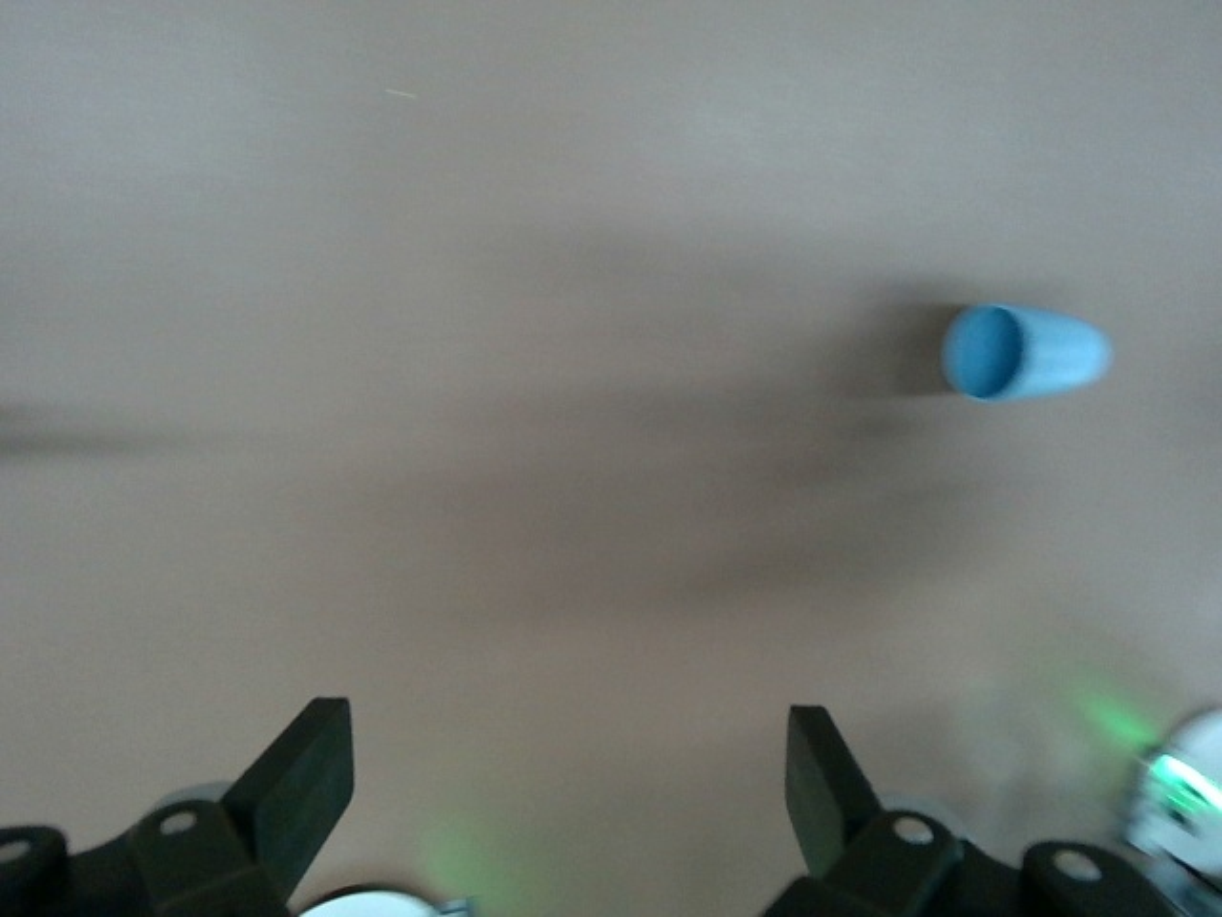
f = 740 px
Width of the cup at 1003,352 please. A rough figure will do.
0.07 m.
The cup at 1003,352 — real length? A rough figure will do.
0.14 m.
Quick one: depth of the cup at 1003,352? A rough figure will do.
0.62 m.
